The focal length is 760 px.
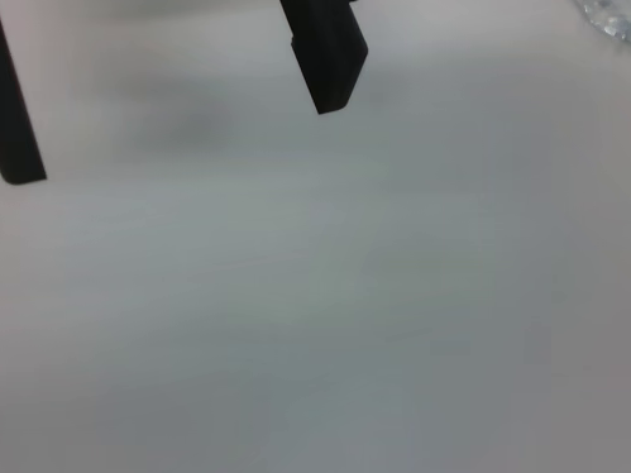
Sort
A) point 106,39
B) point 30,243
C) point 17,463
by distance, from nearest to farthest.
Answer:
point 17,463
point 30,243
point 106,39

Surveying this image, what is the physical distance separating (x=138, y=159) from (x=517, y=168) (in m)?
0.126

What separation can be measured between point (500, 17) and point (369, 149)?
0.246 ft

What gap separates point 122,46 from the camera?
284mm

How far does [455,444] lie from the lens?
8.26 inches

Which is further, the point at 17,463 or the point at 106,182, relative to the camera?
the point at 106,182

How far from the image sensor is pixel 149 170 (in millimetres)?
257

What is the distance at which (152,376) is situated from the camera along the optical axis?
0.222 meters

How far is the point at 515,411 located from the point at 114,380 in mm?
115

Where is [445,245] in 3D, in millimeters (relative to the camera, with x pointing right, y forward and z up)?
(41, 240, -3)

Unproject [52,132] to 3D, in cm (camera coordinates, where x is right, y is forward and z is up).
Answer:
(-9.0, 26.6, 3.6)

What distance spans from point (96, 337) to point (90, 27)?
0.406 ft

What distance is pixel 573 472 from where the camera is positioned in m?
0.205

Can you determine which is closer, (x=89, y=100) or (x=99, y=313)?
(x=99, y=313)

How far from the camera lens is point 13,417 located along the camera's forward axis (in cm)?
21.8

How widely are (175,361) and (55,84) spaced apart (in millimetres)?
116

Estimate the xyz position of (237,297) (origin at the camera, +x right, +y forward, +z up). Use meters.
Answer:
(-0.024, 0.233, -0.019)

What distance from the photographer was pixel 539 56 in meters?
0.274

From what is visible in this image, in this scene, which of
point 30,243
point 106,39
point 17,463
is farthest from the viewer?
point 106,39

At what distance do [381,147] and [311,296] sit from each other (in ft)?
0.195

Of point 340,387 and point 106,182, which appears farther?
point 106,182

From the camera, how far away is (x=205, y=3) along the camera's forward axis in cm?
29.2

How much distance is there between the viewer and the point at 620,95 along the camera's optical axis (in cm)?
26.5
